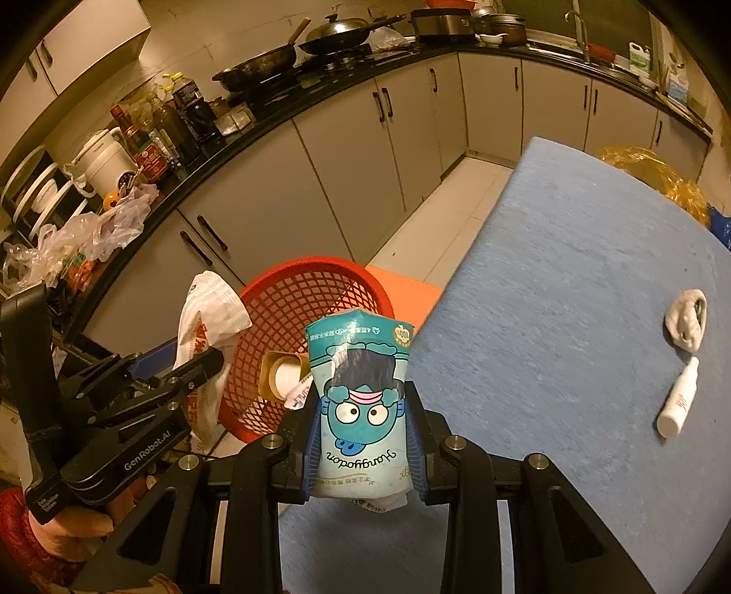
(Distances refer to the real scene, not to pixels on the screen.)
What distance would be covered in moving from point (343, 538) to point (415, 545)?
0.178 feet

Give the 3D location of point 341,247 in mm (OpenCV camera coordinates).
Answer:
(-72, -259, 1056)

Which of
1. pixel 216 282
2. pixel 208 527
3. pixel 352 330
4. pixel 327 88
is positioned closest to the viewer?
pixel 208 527

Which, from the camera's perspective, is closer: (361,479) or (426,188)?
(361,479)

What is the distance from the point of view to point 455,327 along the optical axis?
9.08 inches

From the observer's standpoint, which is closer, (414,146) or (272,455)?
(272,455)

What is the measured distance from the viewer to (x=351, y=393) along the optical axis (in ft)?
0.32

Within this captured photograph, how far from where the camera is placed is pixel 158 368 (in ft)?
0.58

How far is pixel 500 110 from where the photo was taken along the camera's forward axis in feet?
3.61

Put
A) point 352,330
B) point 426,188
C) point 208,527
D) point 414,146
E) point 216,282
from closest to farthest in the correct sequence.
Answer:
1. point 208,527
2. point 352,330
3. point 216,282
4. point 414,146
5. point 426,188

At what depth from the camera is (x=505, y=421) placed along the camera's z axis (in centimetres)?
18.1

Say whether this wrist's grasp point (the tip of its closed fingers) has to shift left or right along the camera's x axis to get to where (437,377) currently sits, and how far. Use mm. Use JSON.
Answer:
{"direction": "right", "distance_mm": 60}

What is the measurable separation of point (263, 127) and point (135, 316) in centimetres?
57.8

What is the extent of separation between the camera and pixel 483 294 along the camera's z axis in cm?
23.8

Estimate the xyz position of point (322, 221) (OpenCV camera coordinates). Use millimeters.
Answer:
(-127, -318, 918)

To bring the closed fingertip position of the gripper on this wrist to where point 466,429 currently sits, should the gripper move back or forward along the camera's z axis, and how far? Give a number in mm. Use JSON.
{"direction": "forward", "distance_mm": 57}

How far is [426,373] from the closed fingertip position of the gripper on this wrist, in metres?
0.10

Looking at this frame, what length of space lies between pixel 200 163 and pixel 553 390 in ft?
2.50

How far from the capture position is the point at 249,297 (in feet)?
1.04

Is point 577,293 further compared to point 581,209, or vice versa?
point 581,209

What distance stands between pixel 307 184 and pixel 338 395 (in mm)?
829

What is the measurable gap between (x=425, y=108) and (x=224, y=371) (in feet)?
4.42

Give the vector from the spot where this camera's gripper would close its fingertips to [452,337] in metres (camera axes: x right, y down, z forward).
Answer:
(0.076, -0.018, 0.097)

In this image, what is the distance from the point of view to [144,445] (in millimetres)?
94

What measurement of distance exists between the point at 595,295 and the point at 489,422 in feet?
0.56

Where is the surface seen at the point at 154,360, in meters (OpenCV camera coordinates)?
(-0.159, 0.035, 0.173)

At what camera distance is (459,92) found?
1.12 m
